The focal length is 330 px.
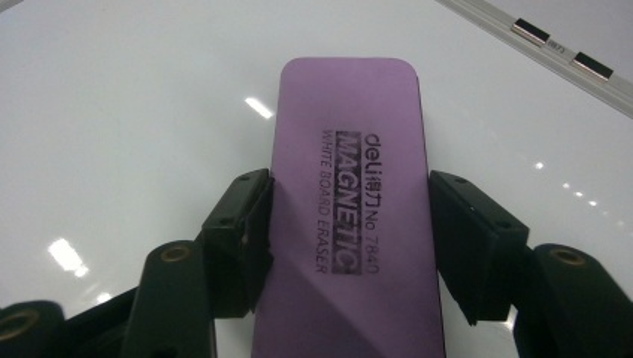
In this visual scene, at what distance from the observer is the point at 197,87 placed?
14.8 centimetres

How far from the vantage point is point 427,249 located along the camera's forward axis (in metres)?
0.081

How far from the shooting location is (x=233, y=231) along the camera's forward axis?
0.064 metres

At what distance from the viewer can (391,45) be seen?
162mm

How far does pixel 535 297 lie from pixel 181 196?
0.117 m

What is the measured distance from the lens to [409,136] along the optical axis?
3.64 inches

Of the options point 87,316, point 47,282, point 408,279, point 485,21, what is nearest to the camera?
point 87,316

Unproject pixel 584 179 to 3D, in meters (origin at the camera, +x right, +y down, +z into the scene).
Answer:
(0.115, 0.000, 0.138)

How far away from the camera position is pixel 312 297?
7.8 cm

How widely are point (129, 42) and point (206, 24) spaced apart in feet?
0.125

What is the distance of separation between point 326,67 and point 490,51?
10.8 centimetres

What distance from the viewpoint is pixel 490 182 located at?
13.5 cm

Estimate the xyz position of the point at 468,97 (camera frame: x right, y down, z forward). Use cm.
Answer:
(7.1, -3.8, 15.1)

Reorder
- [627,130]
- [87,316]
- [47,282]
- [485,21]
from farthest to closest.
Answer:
[485,21], [627,130], [47,282], [87,316]

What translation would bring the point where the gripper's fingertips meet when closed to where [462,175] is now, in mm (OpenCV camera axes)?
(53, -8, 24)

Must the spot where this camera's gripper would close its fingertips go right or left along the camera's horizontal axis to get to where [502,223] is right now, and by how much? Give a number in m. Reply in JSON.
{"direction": "right", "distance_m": 0.029}

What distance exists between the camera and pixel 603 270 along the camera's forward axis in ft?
0.197

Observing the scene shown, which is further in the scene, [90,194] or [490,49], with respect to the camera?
[490,49]

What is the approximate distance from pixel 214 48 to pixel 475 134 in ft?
0.423

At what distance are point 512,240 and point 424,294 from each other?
25 mm

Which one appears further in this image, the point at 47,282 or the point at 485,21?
the point at 485,21

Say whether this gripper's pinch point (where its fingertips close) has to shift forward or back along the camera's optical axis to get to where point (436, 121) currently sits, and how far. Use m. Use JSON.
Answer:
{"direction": "forward", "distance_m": 0.033}

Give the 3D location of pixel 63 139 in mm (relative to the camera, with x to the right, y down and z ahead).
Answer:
(-106, -17, 136)

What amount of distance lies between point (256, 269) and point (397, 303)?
0.034 meters

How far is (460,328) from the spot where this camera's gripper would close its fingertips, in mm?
62

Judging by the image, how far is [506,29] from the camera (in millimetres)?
167
